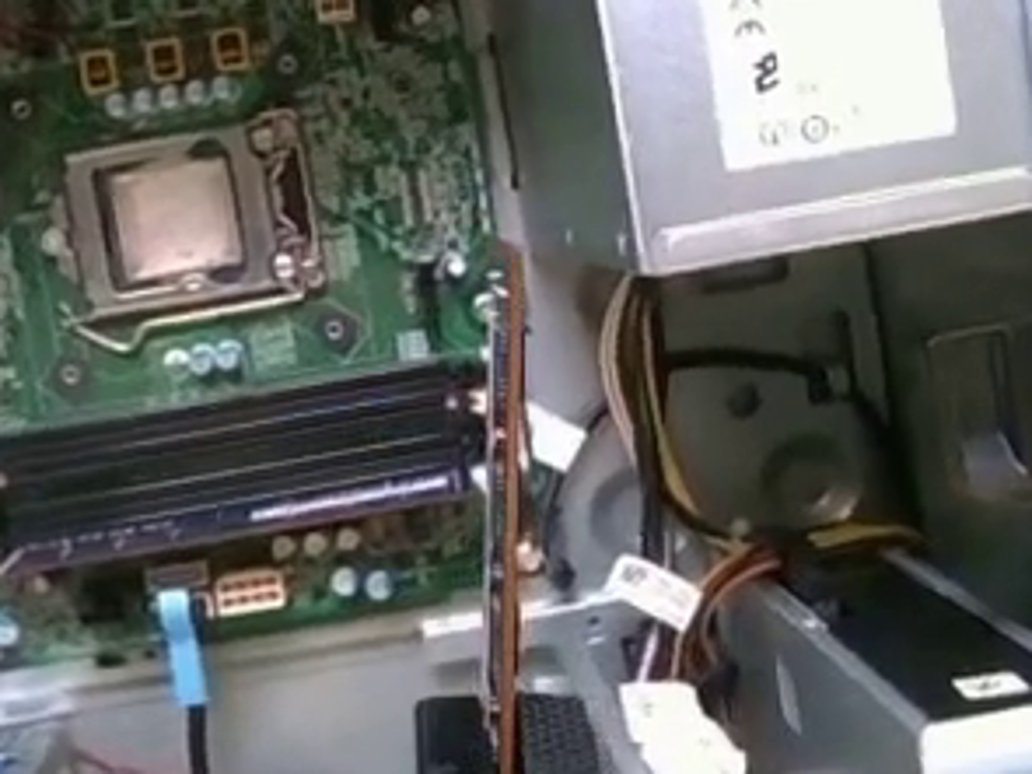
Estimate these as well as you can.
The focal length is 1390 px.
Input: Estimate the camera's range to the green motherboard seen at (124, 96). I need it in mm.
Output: It's about 383 millimetres away.
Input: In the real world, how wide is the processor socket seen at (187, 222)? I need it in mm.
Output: Around 66 millimetres, I'd say.
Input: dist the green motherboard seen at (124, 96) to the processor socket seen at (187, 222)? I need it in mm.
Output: They're about 39 millimetres apart.
